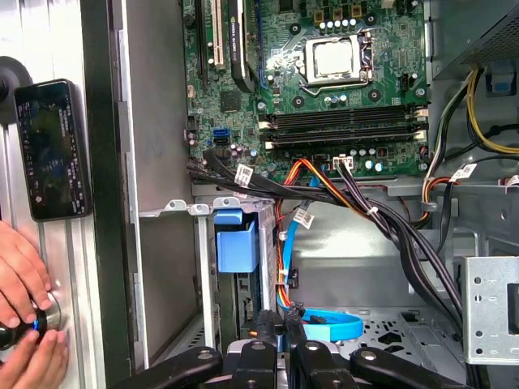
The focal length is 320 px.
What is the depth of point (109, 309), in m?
0.20
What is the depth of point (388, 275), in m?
0.34
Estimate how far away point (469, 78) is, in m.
0.29
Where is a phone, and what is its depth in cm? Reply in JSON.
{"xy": [49, 150], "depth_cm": 38.4}
